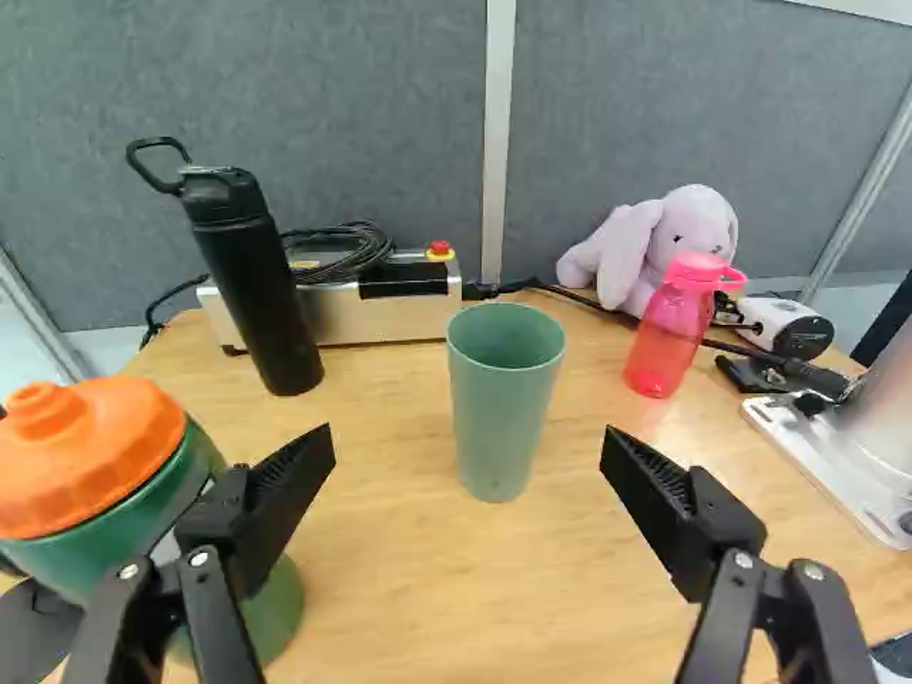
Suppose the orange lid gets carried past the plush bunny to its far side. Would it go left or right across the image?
right
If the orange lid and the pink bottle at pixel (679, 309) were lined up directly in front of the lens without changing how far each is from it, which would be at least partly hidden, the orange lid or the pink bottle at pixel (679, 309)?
the pink bottle
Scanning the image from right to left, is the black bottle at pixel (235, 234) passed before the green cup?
no
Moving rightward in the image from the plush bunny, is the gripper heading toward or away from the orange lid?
away from
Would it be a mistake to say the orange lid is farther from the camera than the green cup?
yes
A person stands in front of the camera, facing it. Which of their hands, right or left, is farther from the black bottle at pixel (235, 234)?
left
